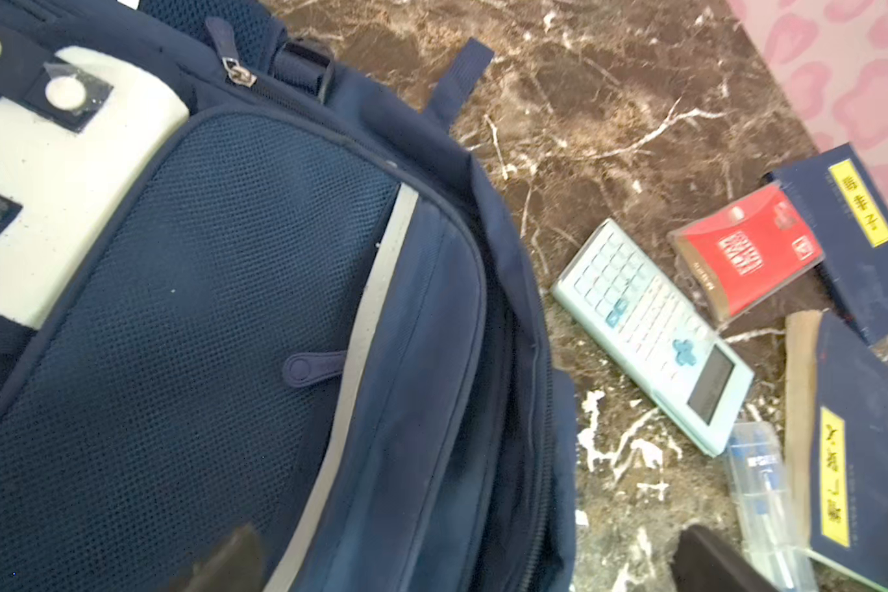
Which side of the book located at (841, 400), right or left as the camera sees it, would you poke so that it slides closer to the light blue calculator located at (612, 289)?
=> right
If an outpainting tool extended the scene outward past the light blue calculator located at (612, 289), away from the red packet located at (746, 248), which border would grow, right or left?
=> left
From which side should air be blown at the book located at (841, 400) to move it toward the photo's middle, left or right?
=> right
